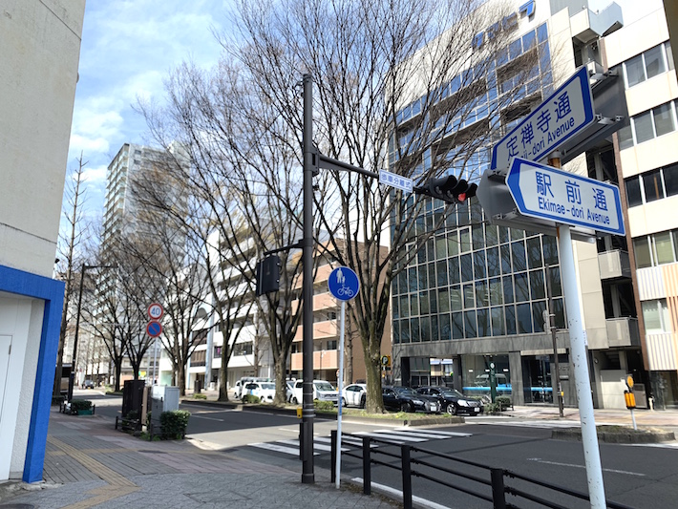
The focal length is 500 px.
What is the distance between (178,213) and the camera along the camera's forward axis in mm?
25297

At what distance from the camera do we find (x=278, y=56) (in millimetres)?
16531

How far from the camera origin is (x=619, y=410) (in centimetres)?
2777

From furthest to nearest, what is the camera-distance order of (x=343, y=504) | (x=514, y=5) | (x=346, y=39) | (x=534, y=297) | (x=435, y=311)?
(x=435, y=311) → (x=534, y=297) → (x=514, y=5) → (x=346, y=39) → (x=343, y=504)

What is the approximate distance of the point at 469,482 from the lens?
841cm

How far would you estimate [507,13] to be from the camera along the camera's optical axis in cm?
1647

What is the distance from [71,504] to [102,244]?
3199cm

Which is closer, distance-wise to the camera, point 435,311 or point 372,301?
point 372,301

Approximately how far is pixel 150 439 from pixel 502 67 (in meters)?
16.0

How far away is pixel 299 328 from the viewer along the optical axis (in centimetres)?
5472

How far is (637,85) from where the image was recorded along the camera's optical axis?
1135 inches

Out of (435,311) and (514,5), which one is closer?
(514,5)

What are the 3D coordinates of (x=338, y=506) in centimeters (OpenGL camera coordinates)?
(-1, -331, -653)

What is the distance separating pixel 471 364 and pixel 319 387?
39.4 feet

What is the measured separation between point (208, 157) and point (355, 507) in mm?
17270

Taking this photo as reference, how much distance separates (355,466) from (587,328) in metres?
24.0

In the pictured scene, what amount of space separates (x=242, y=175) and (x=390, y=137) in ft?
21.5

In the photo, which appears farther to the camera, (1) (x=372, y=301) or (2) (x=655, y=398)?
(2) (x=655, y=398)

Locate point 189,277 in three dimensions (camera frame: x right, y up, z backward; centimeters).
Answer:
(-1092, -167, -3631)

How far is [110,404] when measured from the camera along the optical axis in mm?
34188

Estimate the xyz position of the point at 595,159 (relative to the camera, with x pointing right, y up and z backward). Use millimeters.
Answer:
(16169, 6022, -31344)

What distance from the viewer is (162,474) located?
8562 mm

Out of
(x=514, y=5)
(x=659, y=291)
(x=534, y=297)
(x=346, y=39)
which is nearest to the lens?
(x=346, y=39)
